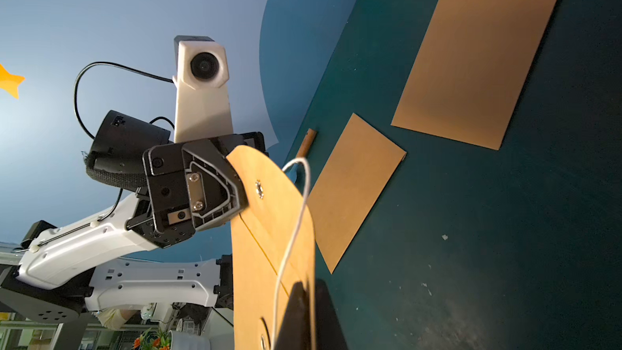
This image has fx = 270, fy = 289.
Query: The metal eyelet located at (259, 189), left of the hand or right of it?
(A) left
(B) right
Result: A
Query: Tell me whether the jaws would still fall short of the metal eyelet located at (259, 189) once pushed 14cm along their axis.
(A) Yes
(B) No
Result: B
